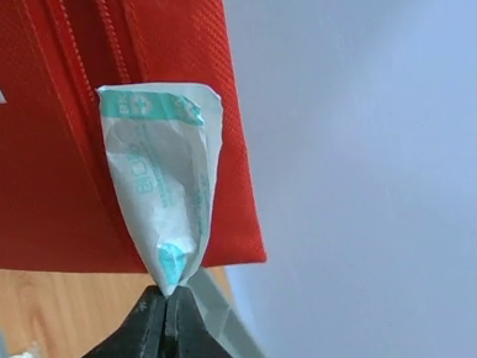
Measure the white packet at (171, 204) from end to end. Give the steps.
Physical size ≈ 5.0 cm
Endpoints: (157, 83), (181, 284)
Size in the image = √((181 - 157)² + (284 - 83)²) = 202 px
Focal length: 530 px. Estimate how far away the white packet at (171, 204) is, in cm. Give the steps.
Distance = focal length × physical size / size in the image = 530 × 5.0 / 202 = 13.1 cm
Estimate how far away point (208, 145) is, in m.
0.125
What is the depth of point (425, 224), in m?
0.639
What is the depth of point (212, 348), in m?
0.095
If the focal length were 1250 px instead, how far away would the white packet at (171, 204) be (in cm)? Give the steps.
Distance = focal length × physical size / size in the image = 1250 × 5.0 / 202 = 30.9 cm
